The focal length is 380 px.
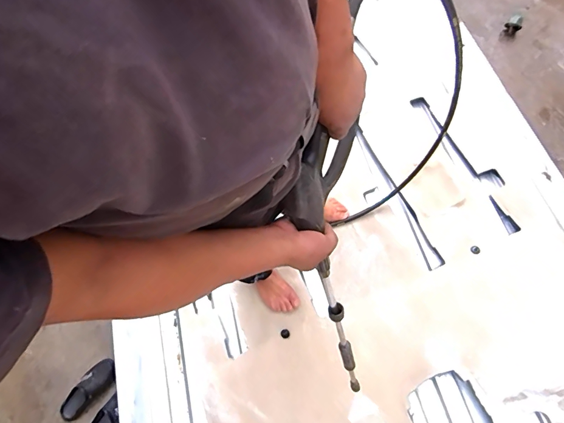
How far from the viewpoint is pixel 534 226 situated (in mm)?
1418

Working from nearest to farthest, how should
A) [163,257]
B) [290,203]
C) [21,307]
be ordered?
[21,307]
[163,257]
[290,203]

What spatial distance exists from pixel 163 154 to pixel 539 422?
1.448 metres

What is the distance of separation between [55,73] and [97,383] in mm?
1780

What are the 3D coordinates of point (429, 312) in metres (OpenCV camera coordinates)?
(0.497, 0.341, 1.296)

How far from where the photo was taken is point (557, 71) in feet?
6.350

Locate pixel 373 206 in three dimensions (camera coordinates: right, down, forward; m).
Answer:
(0.350, -0.017, 1.472)

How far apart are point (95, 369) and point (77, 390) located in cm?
10.8

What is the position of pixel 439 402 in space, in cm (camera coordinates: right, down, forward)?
(50.4, 60.9, 122.9)

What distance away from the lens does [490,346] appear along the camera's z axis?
1.230 m

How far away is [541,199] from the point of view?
1470 millimetres

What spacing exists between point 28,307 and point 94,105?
0.144 metres

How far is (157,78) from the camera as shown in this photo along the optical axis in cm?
19.7

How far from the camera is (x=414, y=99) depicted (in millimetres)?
1672

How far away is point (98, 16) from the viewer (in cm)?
16.1

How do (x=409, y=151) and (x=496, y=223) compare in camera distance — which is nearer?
(x=496, y=223)

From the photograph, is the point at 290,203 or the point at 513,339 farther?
the point at 513,339

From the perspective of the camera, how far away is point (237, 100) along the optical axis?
25.4 centimetres

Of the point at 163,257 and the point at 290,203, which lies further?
the point at 290,203

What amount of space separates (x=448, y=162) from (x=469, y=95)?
1.157ft

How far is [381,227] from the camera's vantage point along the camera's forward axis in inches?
56.32

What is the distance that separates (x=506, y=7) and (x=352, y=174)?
143.6 centimetres

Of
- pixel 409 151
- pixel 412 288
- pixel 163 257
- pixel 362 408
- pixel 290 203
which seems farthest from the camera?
pixel 409 151
